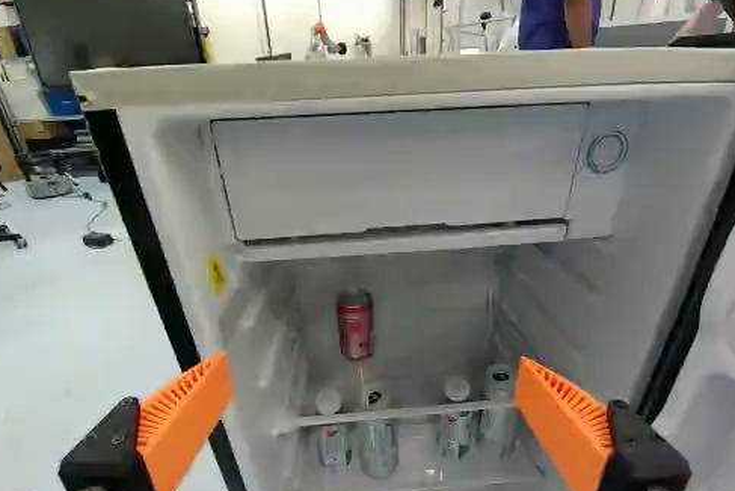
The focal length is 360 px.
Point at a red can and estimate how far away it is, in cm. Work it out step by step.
Pixel: (356, 322)
Edges: (355, 292), (355, 361)
Size in the image = 361 - 292 = 69 px
Actual size ≈ 11.2 cm
Depth = focal length · actual size / size in the image = 360 · 11.2 / 69 = 58.4 cm
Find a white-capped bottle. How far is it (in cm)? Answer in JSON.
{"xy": [331, 440], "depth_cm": 56.5}
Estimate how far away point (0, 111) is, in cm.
373.5
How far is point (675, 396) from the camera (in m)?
0.272
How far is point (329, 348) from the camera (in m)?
0.738
